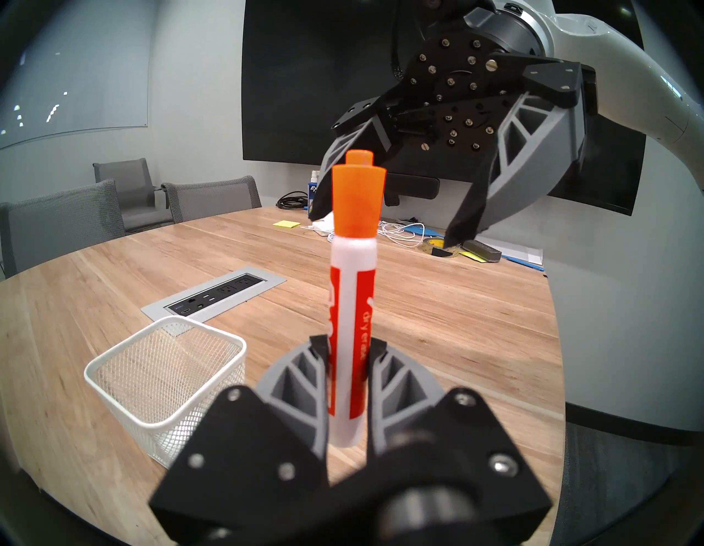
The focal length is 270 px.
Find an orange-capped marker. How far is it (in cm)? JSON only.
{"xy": [358, 180], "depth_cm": 8.3}
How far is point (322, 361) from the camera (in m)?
0.101
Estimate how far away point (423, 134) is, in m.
0.175
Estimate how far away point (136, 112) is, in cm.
184.1
